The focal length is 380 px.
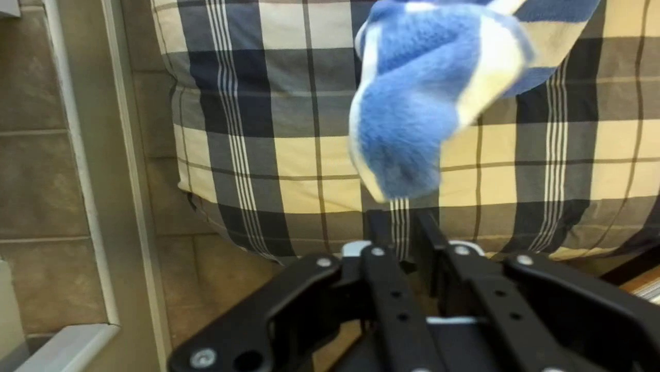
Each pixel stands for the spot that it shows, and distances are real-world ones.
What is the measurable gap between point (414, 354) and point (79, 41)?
4.229ft

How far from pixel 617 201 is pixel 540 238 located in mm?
162

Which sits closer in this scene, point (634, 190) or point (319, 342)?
point (319, 342)

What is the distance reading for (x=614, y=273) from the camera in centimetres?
80.0

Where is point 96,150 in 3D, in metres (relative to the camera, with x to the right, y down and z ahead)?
(-0.699, -0.114, 1.121)

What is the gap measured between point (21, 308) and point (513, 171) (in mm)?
1447

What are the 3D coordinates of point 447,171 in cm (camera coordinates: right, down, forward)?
(22.7, -3.5, 74.7)

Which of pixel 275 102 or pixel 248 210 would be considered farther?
pixel 248 210

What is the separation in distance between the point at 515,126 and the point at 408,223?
0.279 meters

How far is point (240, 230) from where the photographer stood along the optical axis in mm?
840

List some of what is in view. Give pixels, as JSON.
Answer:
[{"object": "towel", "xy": [412, 109]}]

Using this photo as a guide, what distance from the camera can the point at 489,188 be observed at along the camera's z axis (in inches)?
29.76

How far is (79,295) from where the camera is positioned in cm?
118.0

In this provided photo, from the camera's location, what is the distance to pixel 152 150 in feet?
4.382

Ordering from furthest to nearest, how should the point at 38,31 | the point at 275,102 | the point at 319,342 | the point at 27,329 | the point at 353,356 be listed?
the point at 27,329, the point at 38,31, the point at 275,102, the point at 319,342, the point at 353,356

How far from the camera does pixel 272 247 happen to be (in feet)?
2.765

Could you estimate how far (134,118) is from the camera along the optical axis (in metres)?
1.300

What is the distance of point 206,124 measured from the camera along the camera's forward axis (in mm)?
759
